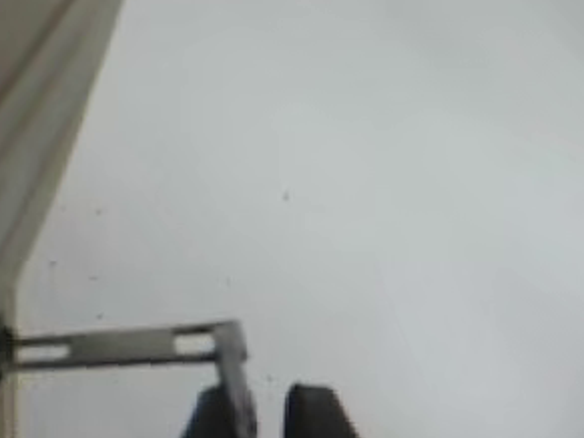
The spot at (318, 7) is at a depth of 32.5 centimetres.
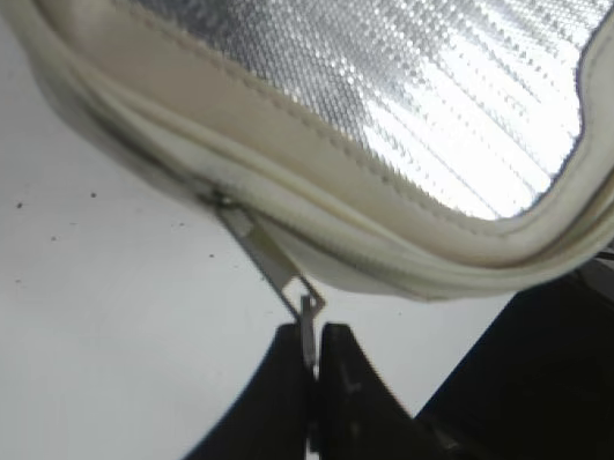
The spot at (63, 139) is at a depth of 23.2 centimetres.
